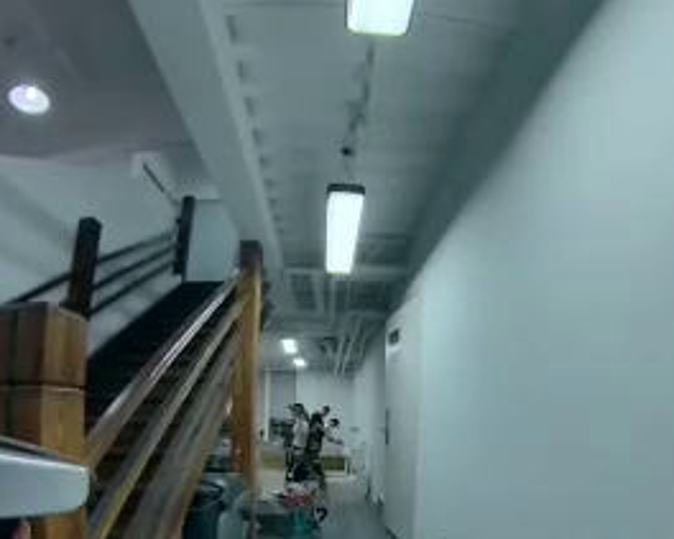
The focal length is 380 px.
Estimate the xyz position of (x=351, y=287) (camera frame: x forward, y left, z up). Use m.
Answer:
(4.316, -0.153, -0.188)

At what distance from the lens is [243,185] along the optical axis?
2.485 meters

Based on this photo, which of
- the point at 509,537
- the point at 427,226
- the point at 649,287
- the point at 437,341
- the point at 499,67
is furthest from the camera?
the point at 427,226

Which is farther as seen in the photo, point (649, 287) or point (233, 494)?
point (233, 494)

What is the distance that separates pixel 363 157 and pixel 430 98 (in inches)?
24.09

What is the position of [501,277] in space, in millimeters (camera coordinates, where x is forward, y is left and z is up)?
(1560, -673, -5)

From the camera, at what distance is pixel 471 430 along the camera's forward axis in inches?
65.18

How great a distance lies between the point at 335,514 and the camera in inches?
145.81

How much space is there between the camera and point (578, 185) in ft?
3.507

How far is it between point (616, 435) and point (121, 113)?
365.4 centimetres

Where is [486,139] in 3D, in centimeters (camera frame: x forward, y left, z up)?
(186.7, -69.3, 65.1)

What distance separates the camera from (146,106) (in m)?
2.998

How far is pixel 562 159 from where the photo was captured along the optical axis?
1164 millimetres

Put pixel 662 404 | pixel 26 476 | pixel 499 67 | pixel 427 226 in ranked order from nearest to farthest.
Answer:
1. pixel 26 476
2. pixel 662 404
3. pixel 499 67
4. pixel 427 226

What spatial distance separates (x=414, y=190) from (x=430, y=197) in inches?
5.76

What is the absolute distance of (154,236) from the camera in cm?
470.7

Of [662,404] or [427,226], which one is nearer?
[662,404]

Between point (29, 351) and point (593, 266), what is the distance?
4.332ft

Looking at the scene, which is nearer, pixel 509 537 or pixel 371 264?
pixel 509 537

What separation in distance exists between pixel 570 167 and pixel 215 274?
5.098 meters

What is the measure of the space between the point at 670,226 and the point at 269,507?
312.2 cm

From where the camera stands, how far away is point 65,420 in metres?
0.666

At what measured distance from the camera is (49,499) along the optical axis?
0.451 feet
